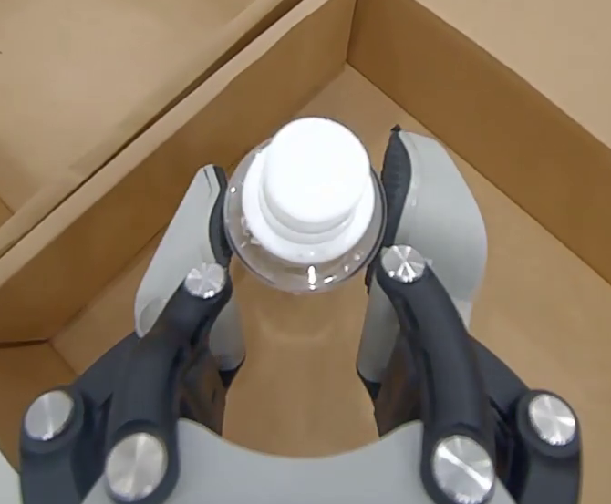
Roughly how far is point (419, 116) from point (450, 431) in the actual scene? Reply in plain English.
Straight-line distance, point (419, 116) to point (450, 431): 18.5 cm.
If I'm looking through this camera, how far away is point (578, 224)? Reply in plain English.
In camera coordinates, point (578, 224) has a depth of 19.7 cm.
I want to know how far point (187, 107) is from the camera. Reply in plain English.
From the viewpoint of this photo, point (187, 107) is 15.7 cm away.
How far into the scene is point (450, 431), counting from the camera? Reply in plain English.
Point (450, 431) is at a depth of 6.6 cm.
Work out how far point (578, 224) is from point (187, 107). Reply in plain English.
The Euclidean distance from point (578, 224) to point (187, 107) measures 18.1 cm.
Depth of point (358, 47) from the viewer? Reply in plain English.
Point (358, 47) sits 21.0 cm from the camera.
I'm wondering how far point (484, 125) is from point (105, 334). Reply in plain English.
distance from point (105, 334) to point (484, 125) is roughly 19.9 cm
